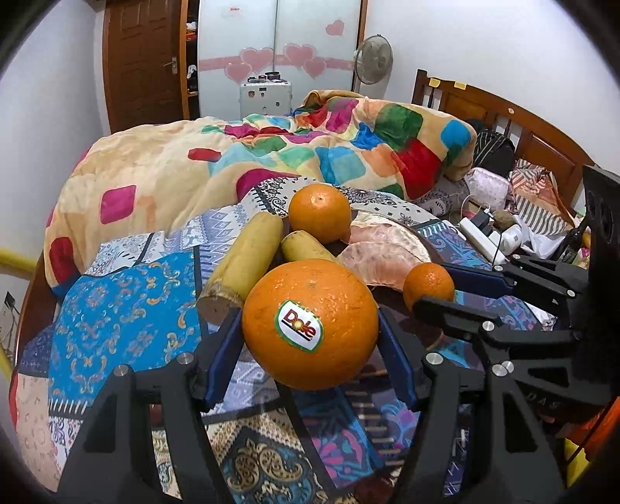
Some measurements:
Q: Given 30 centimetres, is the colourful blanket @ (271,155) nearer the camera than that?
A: no
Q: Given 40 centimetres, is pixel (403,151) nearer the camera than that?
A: no
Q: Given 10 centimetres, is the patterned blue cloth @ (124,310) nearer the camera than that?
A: no
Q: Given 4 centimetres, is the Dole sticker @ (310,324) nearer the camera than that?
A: no
